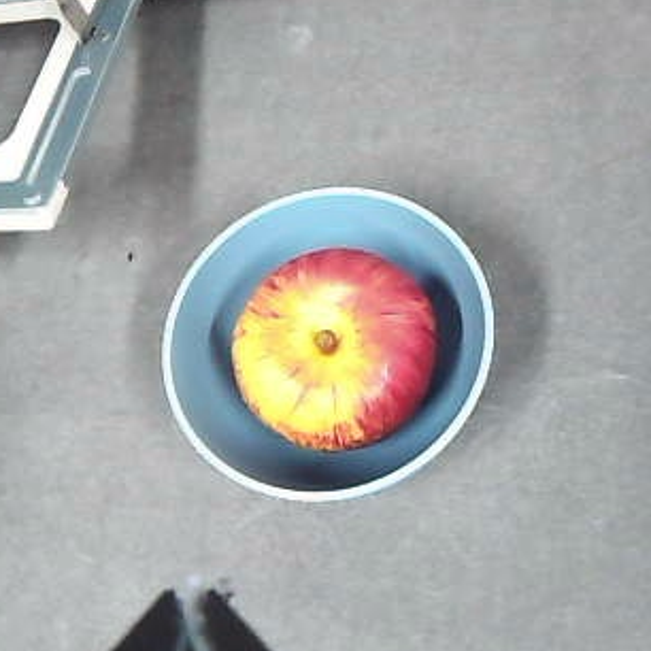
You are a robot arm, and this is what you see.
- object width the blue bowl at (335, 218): 5 in
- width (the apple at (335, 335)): 3 in
